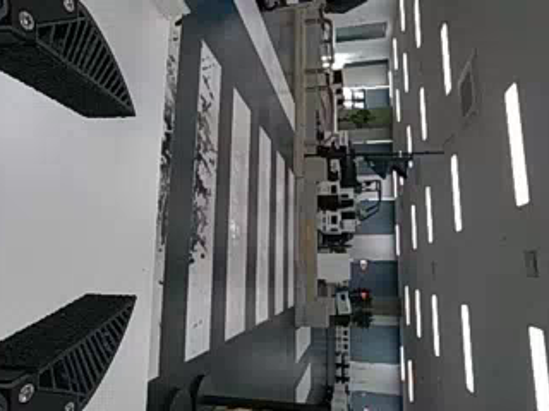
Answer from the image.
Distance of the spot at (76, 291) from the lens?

1.4 ft

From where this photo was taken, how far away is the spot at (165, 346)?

6.9 ft

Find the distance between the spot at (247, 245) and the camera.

12.3 ft

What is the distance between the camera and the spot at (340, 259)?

28.8 ft

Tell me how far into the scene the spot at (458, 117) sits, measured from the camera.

19.5 ft

